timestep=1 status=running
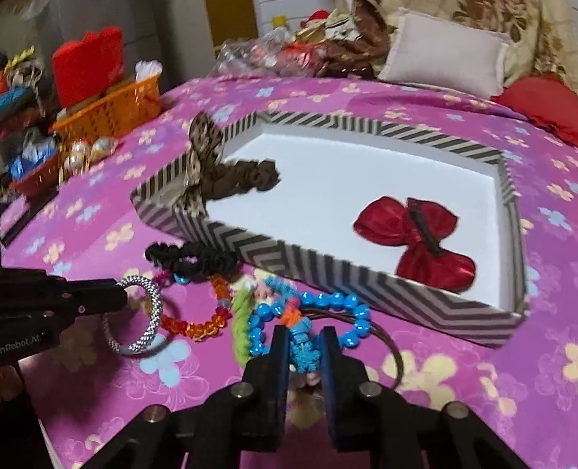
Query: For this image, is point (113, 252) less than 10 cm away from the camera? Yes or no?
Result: No.
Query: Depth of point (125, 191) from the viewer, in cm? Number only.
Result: 34.7
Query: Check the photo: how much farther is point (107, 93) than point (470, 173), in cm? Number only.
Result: 27.4
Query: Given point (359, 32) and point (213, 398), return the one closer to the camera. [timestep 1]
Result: point (213, 398)
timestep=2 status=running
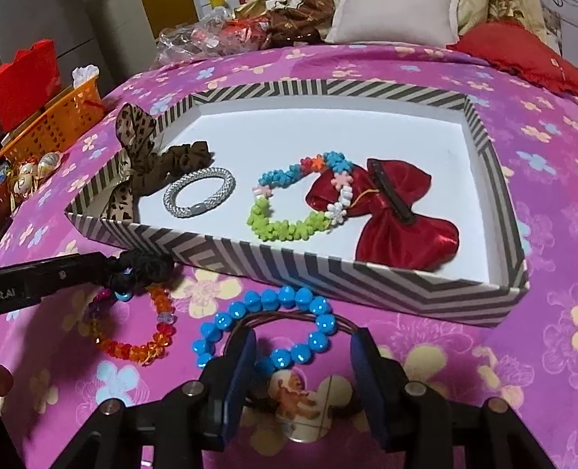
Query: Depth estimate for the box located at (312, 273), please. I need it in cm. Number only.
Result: 12.4
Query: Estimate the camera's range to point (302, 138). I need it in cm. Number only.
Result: 25.2
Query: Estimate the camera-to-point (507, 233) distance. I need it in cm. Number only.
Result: 11.4
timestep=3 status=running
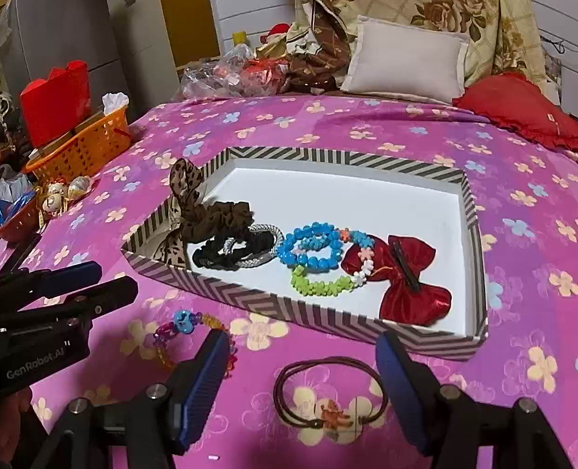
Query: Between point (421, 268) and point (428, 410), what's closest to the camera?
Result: point (428, 410)
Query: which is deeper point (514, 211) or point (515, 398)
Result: point (514, 211)
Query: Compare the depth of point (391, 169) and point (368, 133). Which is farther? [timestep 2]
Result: point (368, 133)
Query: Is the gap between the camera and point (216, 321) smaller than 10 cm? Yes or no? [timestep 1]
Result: No.
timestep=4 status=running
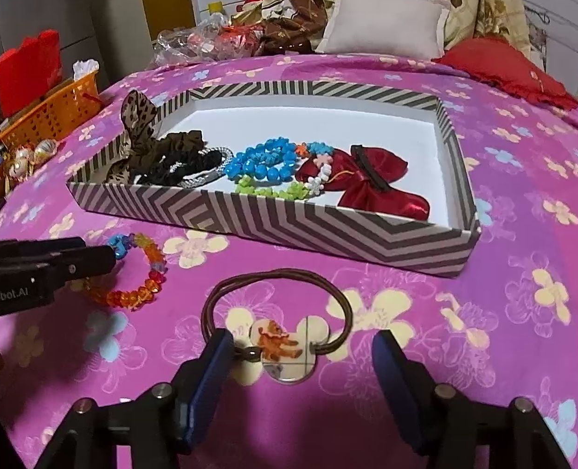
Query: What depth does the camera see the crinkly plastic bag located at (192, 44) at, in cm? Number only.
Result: 85.7
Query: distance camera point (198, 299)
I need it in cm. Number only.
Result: 14.8
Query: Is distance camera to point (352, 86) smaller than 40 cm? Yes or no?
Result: Yes.
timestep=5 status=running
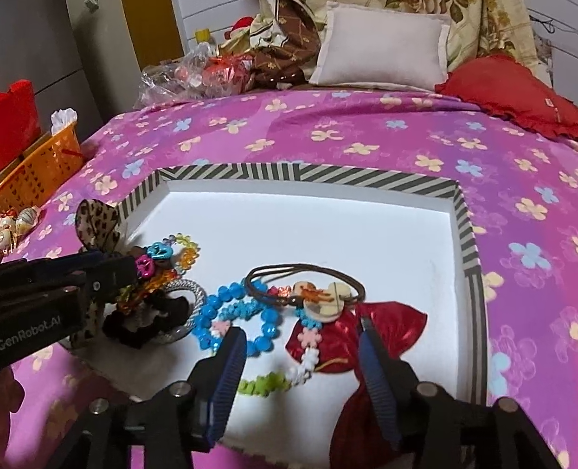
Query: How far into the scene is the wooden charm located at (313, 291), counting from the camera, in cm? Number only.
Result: 17.2
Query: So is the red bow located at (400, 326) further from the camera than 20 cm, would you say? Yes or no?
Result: No.
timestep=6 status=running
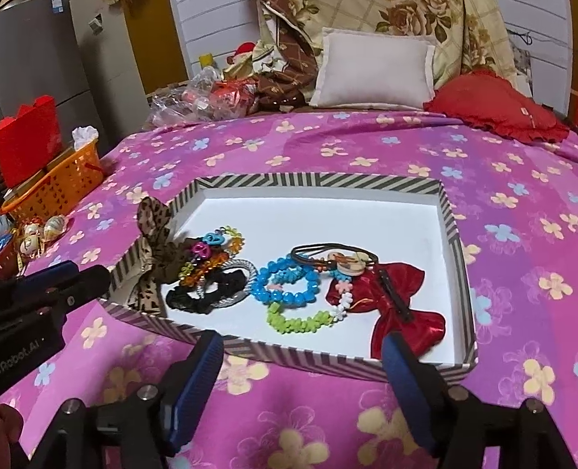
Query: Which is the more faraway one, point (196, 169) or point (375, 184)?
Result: point (196, 169)
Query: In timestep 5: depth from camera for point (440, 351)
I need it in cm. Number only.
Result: 14.4
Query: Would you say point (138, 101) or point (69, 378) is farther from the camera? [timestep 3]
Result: point (138, 101)
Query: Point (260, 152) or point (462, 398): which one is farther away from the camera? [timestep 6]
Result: point (260, 152)
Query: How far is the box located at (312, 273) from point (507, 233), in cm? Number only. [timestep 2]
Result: 10.4
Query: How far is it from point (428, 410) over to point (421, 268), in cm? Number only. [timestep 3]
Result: 18.1
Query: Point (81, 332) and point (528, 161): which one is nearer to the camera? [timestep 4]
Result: point (81, 332)
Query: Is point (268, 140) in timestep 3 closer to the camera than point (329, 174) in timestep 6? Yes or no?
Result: No.
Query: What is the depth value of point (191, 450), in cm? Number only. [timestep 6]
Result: 14.5
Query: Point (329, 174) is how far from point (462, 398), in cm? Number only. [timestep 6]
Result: 29.4
